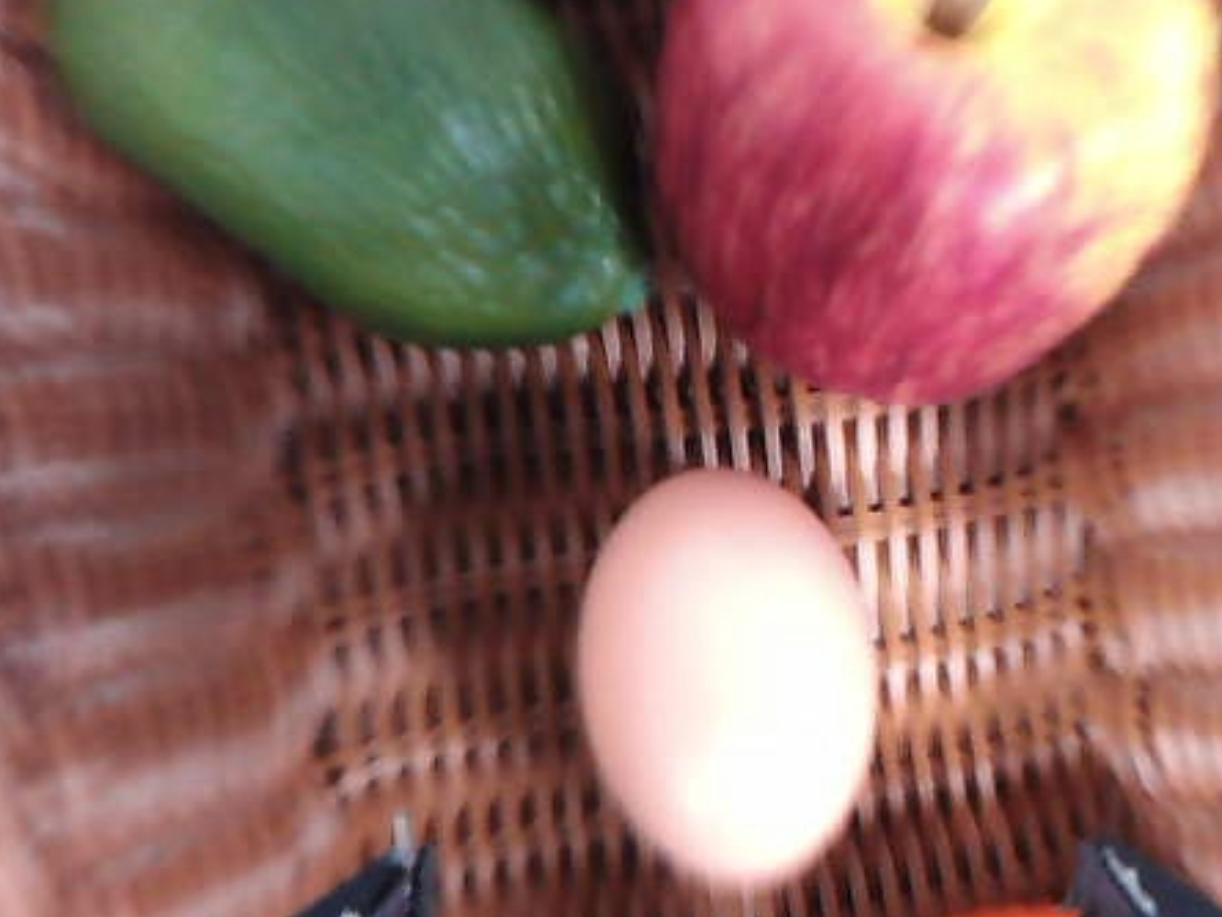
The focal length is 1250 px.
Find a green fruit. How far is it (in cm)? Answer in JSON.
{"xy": [356, 92], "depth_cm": 14.9}
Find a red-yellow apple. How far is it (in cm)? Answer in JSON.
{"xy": [937, 125], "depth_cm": 13.8}
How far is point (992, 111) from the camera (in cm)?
13.9
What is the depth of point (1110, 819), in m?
0.215
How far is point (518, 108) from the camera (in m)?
0.156
